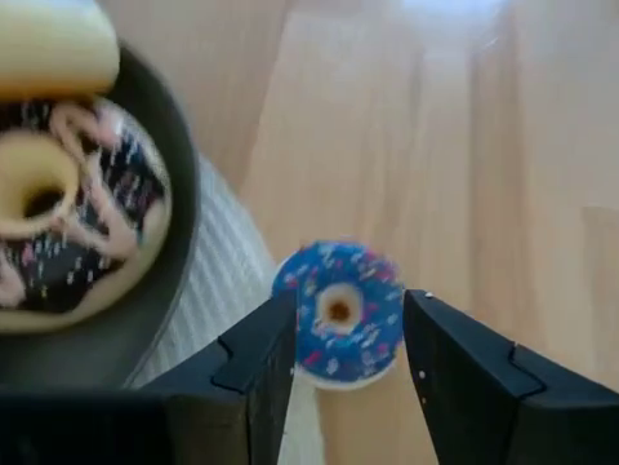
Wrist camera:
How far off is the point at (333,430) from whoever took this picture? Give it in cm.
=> 12.6 centimetres
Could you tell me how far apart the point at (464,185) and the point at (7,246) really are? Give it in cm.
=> 15.6 centimetres
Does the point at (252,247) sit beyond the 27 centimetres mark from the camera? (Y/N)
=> N
